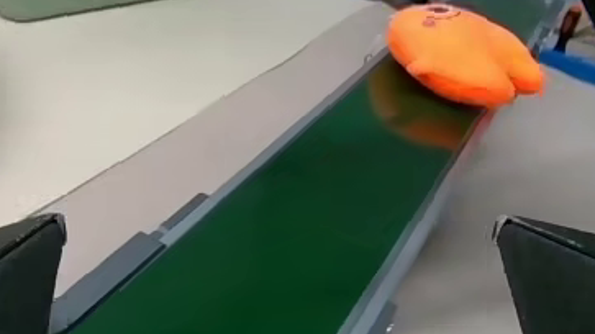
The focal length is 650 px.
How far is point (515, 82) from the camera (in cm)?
41.1
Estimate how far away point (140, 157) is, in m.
0.446
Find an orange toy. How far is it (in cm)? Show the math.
Position in the image: (464, 51)
Edges: (390, 20), (535, 92)
Apparent span = √((535 - 390)² + (92 - 20)²) = 162 px
Physical span ≈ 10.5 cm
Distance = focal length × physical span / apparent span = 650 × 10.5 / 162 = 42.1 cm
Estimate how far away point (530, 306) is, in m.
0.093
